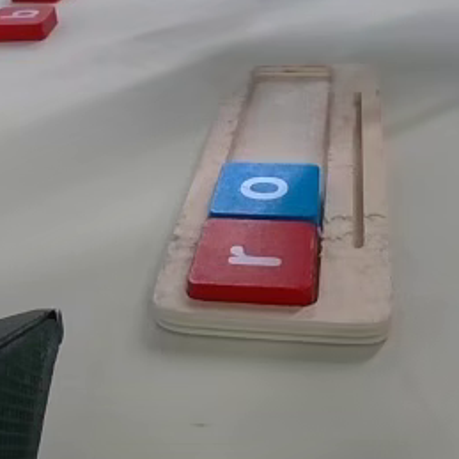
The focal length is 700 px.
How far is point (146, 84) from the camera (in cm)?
30.3
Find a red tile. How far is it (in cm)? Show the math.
Location: (259, 263)
Edges: (195, 258), (318, 265)
Size in pixels = √((318 − 195)² + (265 − 258)²) = 123 px
Physical size ≈ 3.2 cm
Depth = focal length × physical size ÷ size in pixels = 700 × 3.2 ÷ 123 = 18.2 cm
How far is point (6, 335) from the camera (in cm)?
8.4
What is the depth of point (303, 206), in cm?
19.8
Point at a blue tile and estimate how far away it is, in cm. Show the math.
Location: (272, 192)
Edges: (216, 187), (319, 194)
Size in pixels = √((319 − 216)² + (194 − 187)²) = 103 px
Physical size ≈ 3.1 cm
Depth = focal length × physical size ÷ size in pixels = 700 × 3.1 ÷ 103 = 21.1 cm
